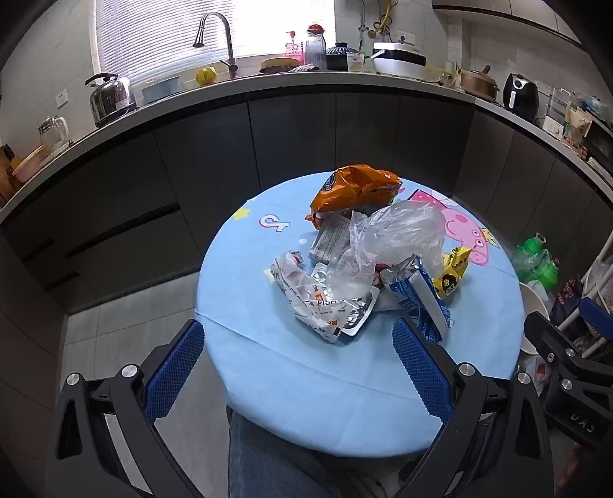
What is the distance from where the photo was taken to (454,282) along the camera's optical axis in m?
0.253

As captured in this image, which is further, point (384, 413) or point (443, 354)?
point (384, 413)

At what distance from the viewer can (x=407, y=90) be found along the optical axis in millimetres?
796

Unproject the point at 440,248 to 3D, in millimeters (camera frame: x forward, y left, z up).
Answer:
(224, -151, 10)

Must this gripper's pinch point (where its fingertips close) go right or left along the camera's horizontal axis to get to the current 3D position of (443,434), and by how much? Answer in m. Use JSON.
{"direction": "right", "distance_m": 0.035}

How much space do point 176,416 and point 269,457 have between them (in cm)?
72.3

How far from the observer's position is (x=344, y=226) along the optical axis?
31.2 centimetres

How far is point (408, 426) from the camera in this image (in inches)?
7.21

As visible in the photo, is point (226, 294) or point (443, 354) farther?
point (226, 294)

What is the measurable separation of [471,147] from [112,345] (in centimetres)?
234.0

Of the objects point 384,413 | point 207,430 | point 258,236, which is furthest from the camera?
point 207,430

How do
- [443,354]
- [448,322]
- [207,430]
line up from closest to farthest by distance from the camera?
1. [443,354]
2. [448,322]
3. [207,430]

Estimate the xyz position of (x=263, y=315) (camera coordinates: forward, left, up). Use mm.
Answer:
(294, 49, -74)

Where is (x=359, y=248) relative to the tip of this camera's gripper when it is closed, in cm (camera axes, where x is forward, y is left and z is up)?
(9.7, -5.8, 4.4)

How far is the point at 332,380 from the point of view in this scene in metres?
0.231

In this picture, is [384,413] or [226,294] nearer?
[384,413]

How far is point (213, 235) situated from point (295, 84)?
710mm

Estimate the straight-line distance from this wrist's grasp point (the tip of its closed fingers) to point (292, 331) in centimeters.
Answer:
15.7

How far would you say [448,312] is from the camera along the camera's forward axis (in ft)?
0.783

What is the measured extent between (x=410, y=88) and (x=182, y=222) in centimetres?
118.2

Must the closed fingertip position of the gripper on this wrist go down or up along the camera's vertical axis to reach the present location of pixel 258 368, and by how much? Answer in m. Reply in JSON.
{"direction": "down", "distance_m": 0.091}

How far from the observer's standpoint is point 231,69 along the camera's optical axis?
853mm

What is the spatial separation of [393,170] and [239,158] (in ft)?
2.546

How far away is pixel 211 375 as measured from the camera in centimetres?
77.0

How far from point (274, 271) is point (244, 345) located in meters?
0.106

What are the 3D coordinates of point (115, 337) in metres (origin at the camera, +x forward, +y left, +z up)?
(0.831, 0.901, -0.388)

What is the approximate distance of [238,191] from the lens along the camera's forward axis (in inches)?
35.23
